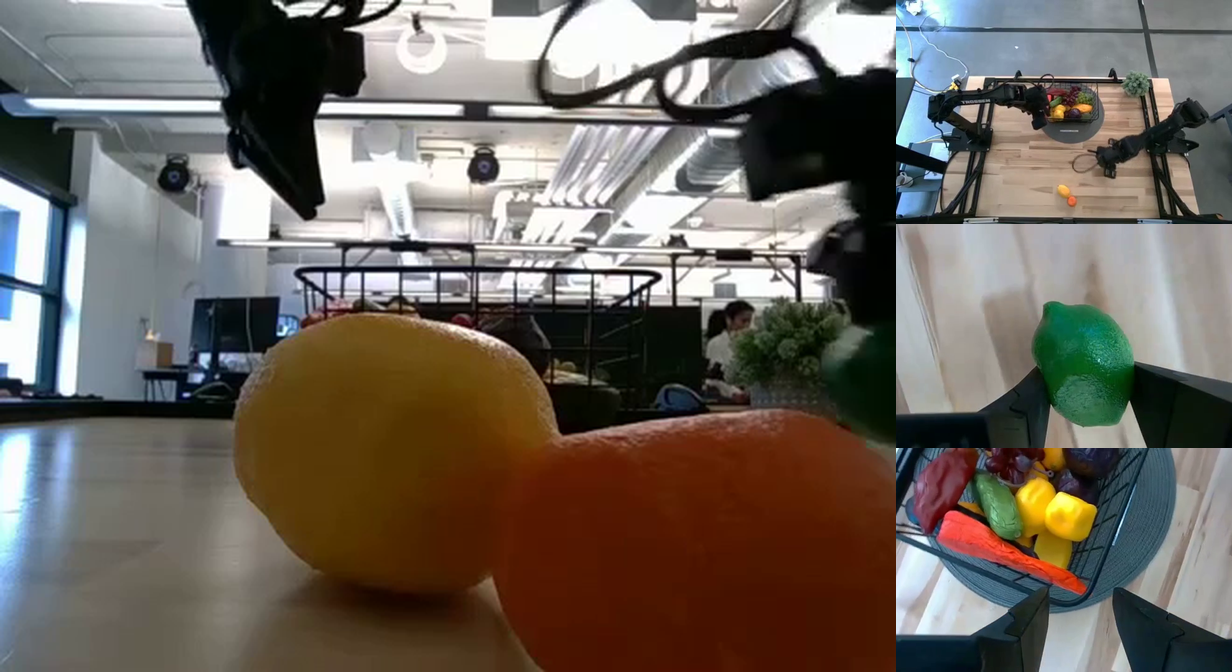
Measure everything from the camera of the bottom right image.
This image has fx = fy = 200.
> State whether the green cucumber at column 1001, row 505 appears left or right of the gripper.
left
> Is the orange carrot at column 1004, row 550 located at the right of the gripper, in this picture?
no
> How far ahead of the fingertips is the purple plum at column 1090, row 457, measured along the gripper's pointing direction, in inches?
approx. 5.0 in
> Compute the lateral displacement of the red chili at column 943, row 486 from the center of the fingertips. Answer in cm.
12.2 cm left
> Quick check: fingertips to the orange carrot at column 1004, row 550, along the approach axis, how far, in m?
approx. 0.068 m
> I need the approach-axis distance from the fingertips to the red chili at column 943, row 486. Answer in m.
approx. 0.095 m
